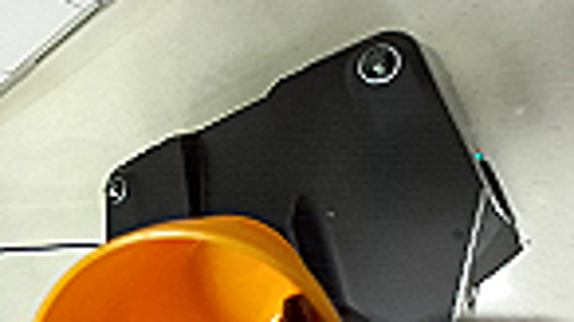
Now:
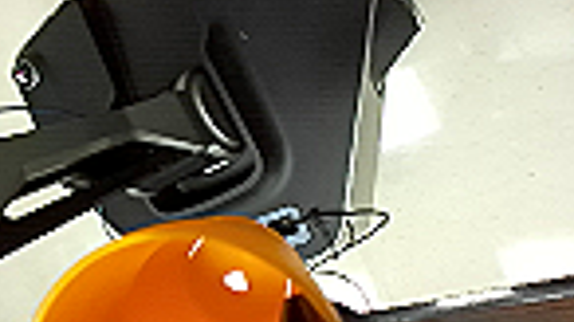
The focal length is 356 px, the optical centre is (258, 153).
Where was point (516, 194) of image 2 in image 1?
out of view
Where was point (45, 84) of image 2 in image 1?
[130, 202]
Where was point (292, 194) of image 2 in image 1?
out of view
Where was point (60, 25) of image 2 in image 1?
[161, 156]
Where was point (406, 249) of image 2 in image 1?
out of view
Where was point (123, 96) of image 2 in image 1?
hidden
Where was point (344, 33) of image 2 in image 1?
[439, 241]
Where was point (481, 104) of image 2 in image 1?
out of view
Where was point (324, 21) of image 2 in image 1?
[418, 223]
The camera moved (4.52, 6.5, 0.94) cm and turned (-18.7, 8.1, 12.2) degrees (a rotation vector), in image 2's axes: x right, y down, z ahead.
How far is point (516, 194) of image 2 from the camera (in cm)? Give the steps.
Match in image 1: out of view, so can't triangulate
Depth ≈ 65.7 cm
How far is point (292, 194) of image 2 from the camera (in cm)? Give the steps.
Match in image 1: out of view, so can't triangulate
Depth ≈ 46.4 cm
